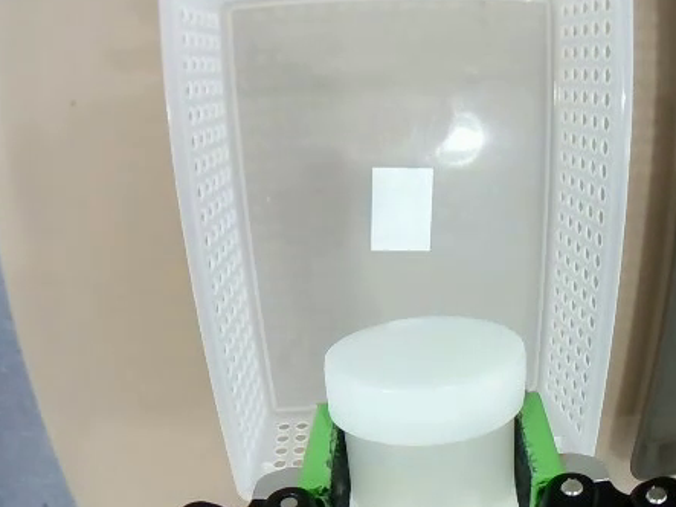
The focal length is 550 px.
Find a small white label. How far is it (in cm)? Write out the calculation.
Position in the image: (402, 190)
Edge pixels: (402, 168), (402, 251)
Size in the image = 251 - 168 = 83 px
True size ≈ 4.9 cm
Depth = focal length * true size / size in the image = 550 * 4.9 / 83 = 32.5 cm
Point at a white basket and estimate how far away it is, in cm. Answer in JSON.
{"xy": [263, 118], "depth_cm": 29.3}
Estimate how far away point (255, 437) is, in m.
0.311
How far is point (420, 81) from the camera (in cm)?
29.6
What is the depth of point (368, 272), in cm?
33.1
